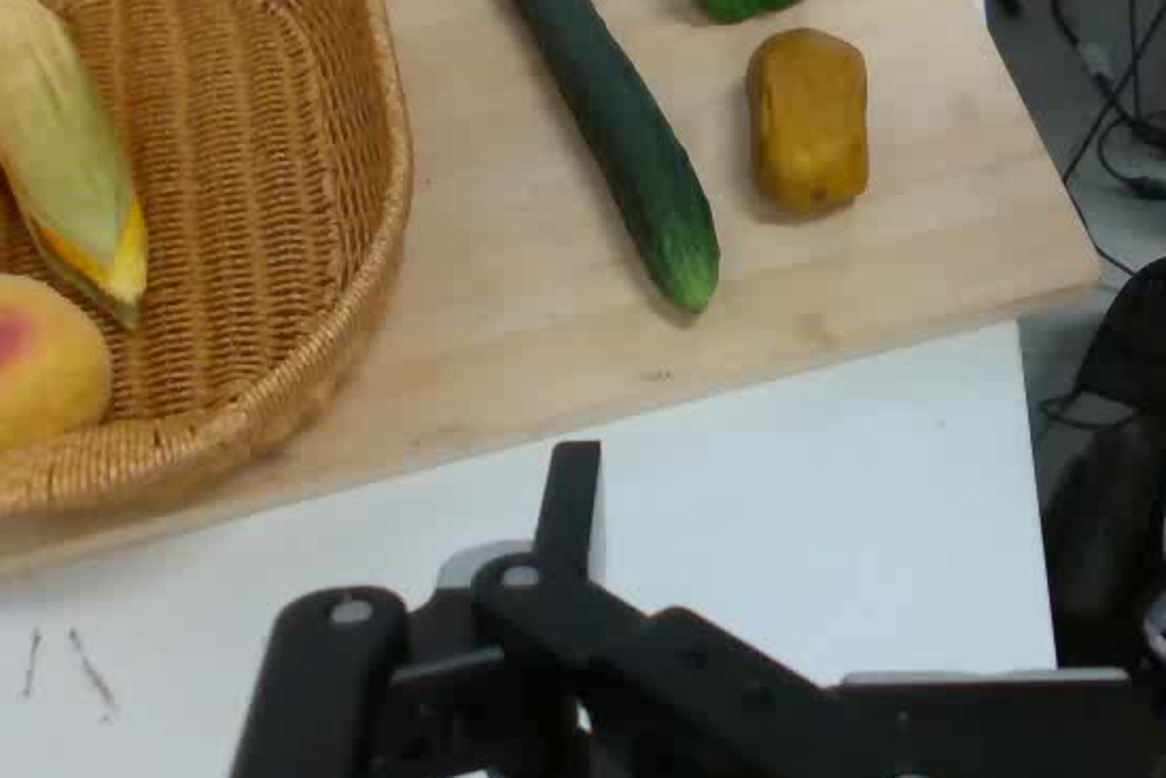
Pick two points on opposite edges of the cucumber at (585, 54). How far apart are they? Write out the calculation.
Physical size ≈ 3.4 cm
Edges: (552, 72), (614, 39)
Size in the image = √((614 − 552)² + (72 − 39)²) = 70 px
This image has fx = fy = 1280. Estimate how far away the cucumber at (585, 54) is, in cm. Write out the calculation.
Distance from the camera = focal length × physical size / size in the image = 1280 × 3.4 / 70 = 62.2 cm
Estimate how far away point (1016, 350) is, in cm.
56.7
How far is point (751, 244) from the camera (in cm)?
59.4
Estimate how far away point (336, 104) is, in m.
0.633
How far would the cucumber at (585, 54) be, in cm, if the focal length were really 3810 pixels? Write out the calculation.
Distance from the camera = focal length × physical size / size in the image = 3810 × 3.4 / 70 = 185.1 cm
